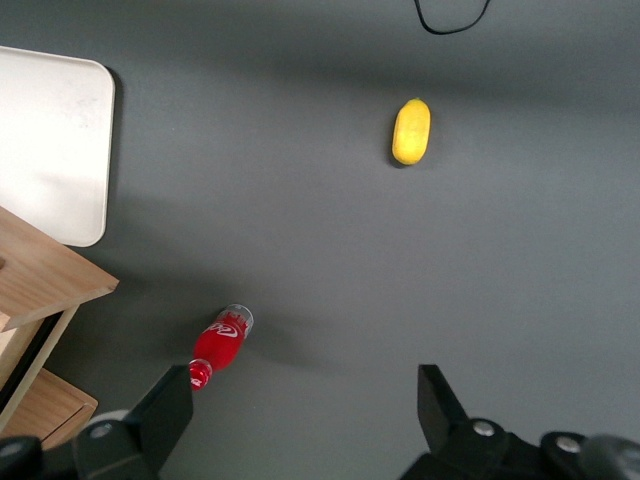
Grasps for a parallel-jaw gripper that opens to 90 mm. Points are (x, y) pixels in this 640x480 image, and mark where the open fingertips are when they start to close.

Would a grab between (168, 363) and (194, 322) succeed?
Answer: No

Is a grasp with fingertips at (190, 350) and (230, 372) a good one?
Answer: Yes

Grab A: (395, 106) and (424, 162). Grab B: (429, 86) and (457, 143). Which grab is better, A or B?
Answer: A

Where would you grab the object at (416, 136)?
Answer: [[386, 129], [431, 136]]

